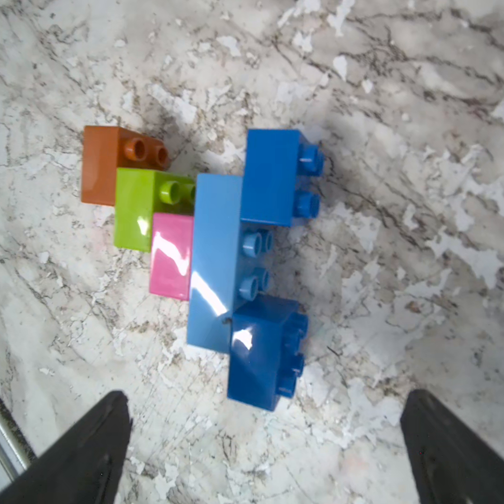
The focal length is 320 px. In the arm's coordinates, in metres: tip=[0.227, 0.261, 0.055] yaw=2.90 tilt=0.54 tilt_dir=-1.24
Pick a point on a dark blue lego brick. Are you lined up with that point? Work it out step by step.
Dark blue lego brick: at (279, 202)
Going straight down, the gripper lands at: (277, 382)
Offset right in the image ~ 0.001 m
Offset up in the image ~ 0.060 m
Image right, in the arm's axes = (cos(yaw), sin(yaw)) = (cos(2.90), sin(2.90)) = (-0.971, 0.239)
Image up, in the arm's axes = (-sin(yaw), cos(yaw)) = (-0.239, -0.971)
Move = offset right * image right + offset up * image up = 0.001 * (-0.971, 0.239) + 0.060 * (-0.239, -0.971) = (-0.015, -0.058) m
Goal = tip + move = (0.227, 0.261) + (-0.015, -0.058) = (0.212, 0.203) m
Distance to move = sqrt((-0.015)**2 + (-0.058)**2) = 0.060 m
Lined up (within 0.02 m)? 0.060 >= 0.02, so no
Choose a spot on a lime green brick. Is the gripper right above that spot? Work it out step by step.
Lime green brick: at (152, 192)
Going straight down, the gripper lands at: (277, 382)
Offset right in the image ~ -0.052 m
Offset up in the image ~ 0.065 m
Image right, in the arm's axes = (cos(yaw), sin(yaw)) = (cos(2.90), sin(2.90)) = (-0.971, 0.239)
Image up, in the arm's axes = (-sin(yaw), cos(yaw)) = (-0.239, -0.971)
Move = offset right * image right + offset up * image up = -0.052 * (-0.971, 0.239) + 0.065 * (-0.239, -0.971) = (0.035, -0.076) m
Goal = tip + move = (0.227, 0.261) + (0.035, -0.076) = (0.262, 0.185) m
Distance to move = sqrt(0.035**2 + (-0.076)**2) = 0.084 m
Lined up (within 0.02 m)? 0.084 >= 0.02, so no
